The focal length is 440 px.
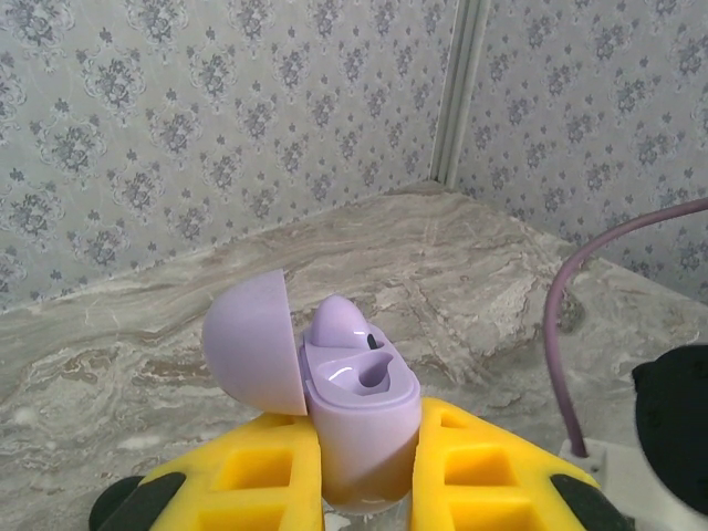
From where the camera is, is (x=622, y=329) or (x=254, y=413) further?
(x=622, y=329)

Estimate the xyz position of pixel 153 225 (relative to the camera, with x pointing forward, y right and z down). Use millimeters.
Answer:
(580, -277, -55)

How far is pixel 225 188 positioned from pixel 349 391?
601 mm

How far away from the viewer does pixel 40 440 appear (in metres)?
0.364

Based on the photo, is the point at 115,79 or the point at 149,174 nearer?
the point at 115,79

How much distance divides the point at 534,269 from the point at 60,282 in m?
0.642

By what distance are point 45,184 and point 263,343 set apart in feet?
1.758

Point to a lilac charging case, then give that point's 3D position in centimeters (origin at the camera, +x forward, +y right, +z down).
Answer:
(363, 426), at (7.1, 0.1, 2.6)

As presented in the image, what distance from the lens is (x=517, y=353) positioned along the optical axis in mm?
494

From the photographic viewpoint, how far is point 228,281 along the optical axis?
56.8 centimetres

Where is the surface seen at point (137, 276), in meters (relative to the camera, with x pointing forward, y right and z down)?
(0.562, -0.289, 0.013)

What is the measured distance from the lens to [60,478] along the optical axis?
13.35 inches

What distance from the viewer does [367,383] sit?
85mm

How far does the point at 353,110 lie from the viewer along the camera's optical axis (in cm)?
72.2

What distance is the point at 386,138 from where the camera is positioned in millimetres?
803

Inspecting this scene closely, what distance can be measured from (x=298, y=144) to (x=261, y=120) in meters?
0.077

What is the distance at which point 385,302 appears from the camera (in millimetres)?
556

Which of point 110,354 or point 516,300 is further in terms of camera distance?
point 516,300
